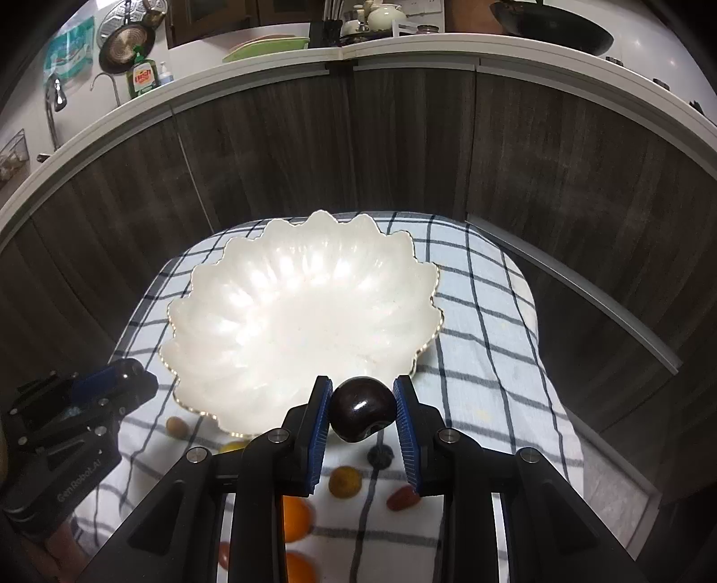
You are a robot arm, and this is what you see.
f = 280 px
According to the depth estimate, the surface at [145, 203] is 42.5 centimeters from the camera.
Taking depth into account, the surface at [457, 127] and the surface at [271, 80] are 42.6 centimeters apart.
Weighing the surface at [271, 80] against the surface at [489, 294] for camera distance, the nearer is the surface at [489, 294].
